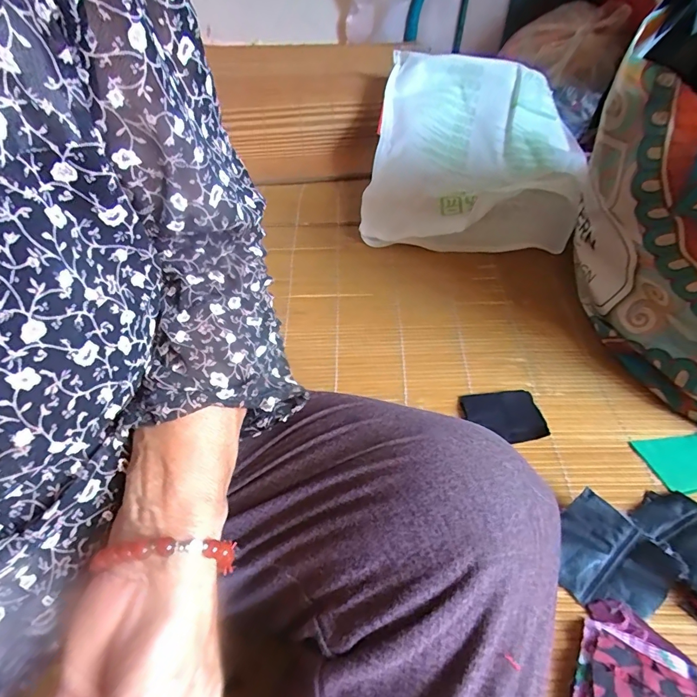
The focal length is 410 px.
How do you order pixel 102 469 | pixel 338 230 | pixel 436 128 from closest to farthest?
pixel 102 469 < pixel 338 230 < pixel 436 128

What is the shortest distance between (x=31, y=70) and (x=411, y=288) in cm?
41.9

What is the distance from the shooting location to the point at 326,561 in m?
0.191

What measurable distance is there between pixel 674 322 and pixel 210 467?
0.390m

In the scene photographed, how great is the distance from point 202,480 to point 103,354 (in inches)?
2.99

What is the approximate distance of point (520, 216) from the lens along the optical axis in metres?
0.538

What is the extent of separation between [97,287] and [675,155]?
365 millimetres

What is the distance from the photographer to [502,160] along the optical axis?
2.109 feet

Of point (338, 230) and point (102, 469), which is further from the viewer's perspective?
point (338, 230)

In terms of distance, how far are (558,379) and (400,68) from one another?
1.867ft

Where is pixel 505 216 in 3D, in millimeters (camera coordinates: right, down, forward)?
(210, -177, 548)

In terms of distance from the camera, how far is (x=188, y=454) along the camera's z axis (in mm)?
206

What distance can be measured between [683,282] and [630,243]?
5.0 cm

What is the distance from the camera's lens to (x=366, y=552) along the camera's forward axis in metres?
0.181

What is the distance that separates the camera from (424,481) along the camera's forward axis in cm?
18.5

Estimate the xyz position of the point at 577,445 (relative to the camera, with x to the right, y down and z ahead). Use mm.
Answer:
(203, 86, 365)

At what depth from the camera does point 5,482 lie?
166 mm

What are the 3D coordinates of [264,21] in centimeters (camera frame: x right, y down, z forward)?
(-18.2, -70.9, 88.9)

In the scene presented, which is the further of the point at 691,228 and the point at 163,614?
the point at 691,228

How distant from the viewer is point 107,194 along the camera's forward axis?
6.62 inches

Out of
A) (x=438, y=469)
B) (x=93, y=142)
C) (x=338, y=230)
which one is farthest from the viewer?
(x=338, y=230)

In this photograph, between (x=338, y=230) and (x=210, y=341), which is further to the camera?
(x=338, y=230)

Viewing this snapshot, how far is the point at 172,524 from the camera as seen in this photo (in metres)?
0.190
